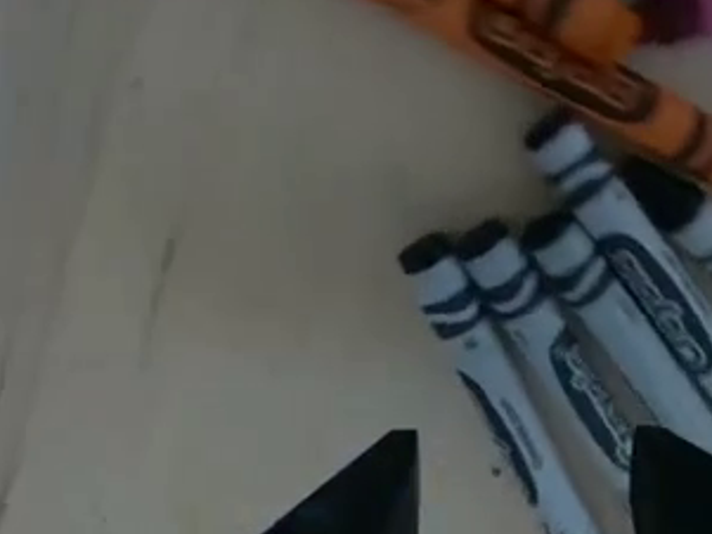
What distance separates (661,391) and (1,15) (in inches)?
4.46

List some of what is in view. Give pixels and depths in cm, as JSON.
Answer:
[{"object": "white crayons", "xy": [637, 360], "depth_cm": 11.8}]

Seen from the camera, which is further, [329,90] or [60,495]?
[60,495]

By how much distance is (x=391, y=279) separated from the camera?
12.4 cm

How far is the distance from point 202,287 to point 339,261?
0.89 inches

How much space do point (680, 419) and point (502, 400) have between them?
0.098 feet

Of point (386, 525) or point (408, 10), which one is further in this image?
point (408, 10)

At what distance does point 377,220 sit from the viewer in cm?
12.2

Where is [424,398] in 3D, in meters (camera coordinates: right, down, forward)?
(0.012, 0.022, 0.130)

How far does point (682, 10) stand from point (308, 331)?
0.242ft

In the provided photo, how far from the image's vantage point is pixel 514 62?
4.19 inches

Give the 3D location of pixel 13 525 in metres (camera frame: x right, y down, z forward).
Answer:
(-0.062, 0.047, 0.145)

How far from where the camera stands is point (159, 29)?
117 millimetres

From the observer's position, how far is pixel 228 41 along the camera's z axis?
116mm

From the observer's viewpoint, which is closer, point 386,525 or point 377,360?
point 386,525

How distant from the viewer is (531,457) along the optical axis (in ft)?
0.410

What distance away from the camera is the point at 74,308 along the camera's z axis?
5.15 inches

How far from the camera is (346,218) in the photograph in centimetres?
12.2
